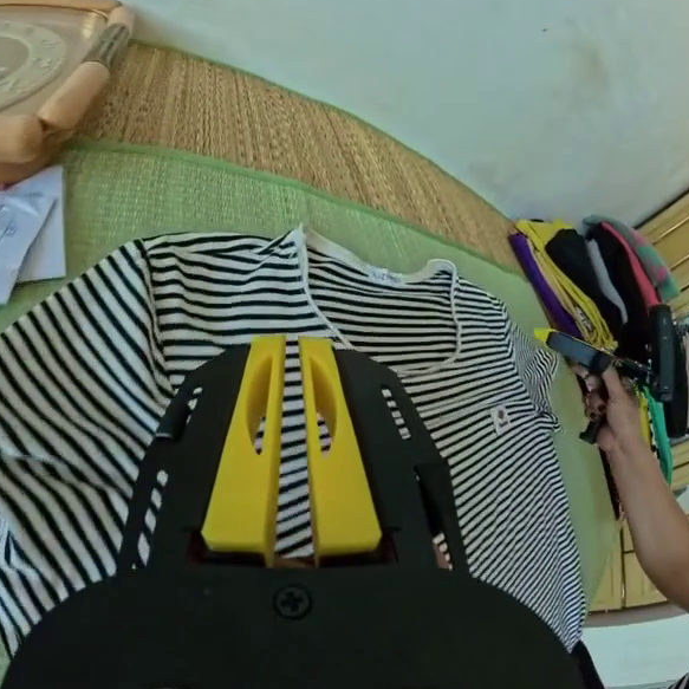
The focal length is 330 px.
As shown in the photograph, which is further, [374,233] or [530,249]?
[530,249]

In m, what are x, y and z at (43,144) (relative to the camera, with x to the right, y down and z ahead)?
(-0.246, -0.175, 0.172)

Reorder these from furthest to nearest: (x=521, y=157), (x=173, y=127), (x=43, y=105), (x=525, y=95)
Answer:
(x=521, y=157), (x=525, y=95), (x=173, y=127), (x=43, y=105)

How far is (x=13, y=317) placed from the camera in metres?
0.17

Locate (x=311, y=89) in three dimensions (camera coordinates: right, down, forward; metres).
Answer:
(-0.054, -0.570, 0.613)

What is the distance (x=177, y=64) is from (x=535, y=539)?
105.7 centimetres

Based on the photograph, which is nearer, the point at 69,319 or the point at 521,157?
the point at 69,319

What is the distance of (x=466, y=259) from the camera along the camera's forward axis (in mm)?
724

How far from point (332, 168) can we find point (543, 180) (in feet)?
3.35

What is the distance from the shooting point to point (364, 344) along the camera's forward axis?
392 millimetres

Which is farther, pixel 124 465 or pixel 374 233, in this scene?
pixel 374 233

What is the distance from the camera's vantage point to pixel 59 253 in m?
0.21

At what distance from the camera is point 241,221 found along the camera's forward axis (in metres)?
0.36

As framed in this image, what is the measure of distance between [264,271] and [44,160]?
0.861 ft

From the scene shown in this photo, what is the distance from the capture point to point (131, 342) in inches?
8.58

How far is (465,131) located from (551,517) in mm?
984

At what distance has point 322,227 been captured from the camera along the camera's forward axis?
0.44 meters

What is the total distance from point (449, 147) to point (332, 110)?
1.327 ft

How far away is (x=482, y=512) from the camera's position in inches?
16.42

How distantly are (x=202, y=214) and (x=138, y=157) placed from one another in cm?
11.2

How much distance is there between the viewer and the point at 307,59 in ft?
1.78

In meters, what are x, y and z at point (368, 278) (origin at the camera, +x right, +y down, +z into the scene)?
(0.033, -0.090, 0.449)

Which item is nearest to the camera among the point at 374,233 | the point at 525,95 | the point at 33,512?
the point at 33,512
